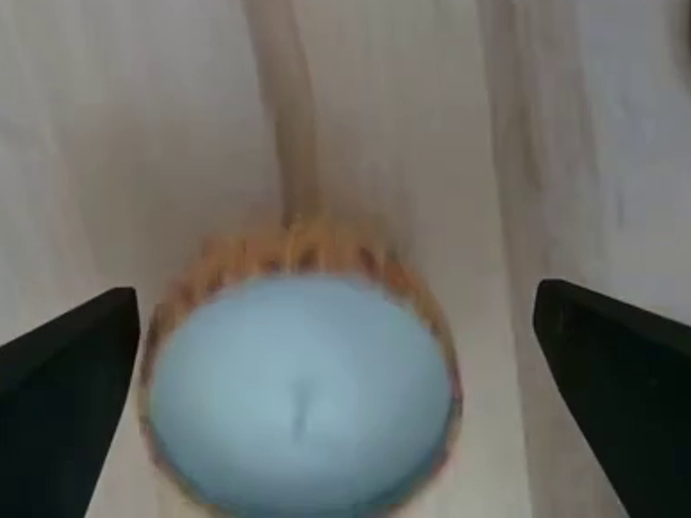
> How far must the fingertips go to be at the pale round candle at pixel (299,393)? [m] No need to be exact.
0.02m
